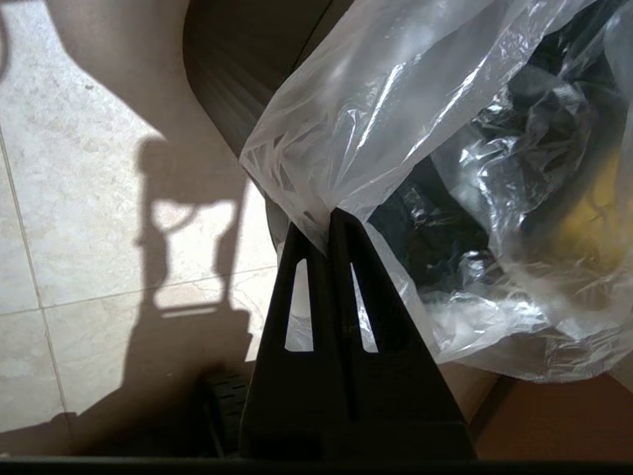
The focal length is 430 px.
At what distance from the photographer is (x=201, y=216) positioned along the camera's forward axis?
512 mm

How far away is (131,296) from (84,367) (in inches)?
5.01

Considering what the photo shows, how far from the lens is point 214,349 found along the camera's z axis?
655 millimetres

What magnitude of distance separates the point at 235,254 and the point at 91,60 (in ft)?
0.947

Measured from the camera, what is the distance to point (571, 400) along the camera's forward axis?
116.7cm

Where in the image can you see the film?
[318,198]

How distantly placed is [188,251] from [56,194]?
0.168 m

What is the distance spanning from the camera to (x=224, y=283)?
58.9 cm

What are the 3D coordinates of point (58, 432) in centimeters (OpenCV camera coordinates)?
(-37.8, 28.5, 58.3)

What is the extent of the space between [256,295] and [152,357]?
0.175 metres

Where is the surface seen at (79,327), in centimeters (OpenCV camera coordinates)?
(-29.9, 11.3, 50.6)

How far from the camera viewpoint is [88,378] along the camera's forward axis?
1.831ft

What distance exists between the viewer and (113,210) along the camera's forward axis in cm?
44.9

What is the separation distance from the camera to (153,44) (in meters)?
0.386

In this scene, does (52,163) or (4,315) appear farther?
(4,315)

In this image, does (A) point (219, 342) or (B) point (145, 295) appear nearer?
(B) point (145, 295)

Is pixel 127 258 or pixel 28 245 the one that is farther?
pixel 127 258

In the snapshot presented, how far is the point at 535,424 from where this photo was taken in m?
1.266
